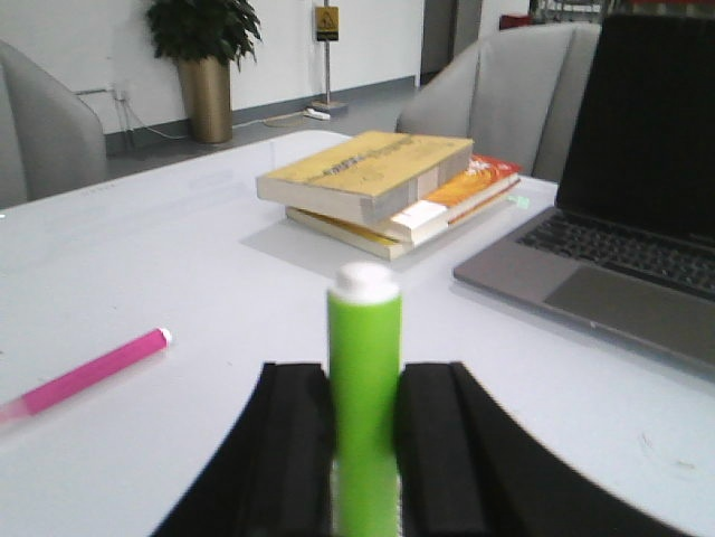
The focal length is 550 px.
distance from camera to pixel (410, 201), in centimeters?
53 centimeters
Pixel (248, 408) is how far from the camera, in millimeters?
100 millimeters
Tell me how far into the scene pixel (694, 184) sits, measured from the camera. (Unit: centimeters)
52 centimeters
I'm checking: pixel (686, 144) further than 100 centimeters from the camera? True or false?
False
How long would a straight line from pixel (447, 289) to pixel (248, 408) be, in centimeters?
38 centimeters
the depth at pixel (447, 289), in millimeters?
470 millimeters
